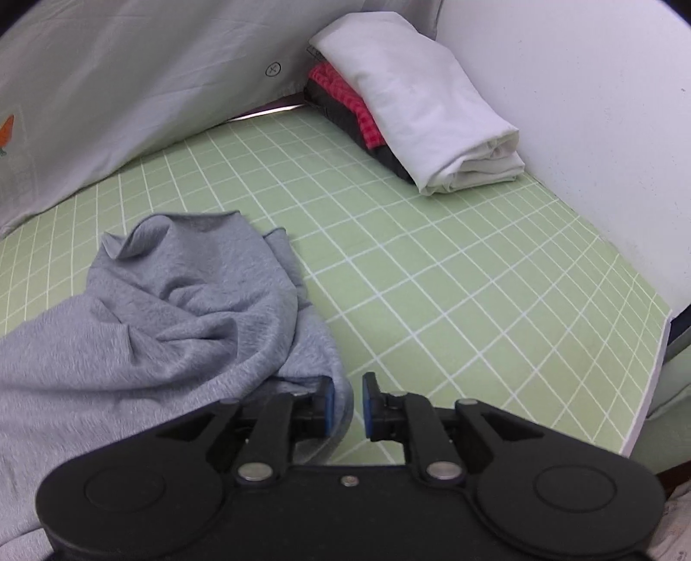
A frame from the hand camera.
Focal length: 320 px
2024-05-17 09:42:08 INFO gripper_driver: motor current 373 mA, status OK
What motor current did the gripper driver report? 373 mA
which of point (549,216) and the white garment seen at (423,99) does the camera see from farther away point (549,216)
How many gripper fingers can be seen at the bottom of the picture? There are two gripper fingers.
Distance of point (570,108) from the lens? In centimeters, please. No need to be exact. 34
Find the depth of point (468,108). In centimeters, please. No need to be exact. 37
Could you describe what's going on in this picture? A black two-fingered gripper is at a piece of crumpled grey fabric lying on a green surface with a white grid. Folded cloths in white, red and black are stacked at the back, next to pale walls or sheets.
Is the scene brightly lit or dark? Fairly bright, with soft light
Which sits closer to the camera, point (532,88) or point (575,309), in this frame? point (575,309)
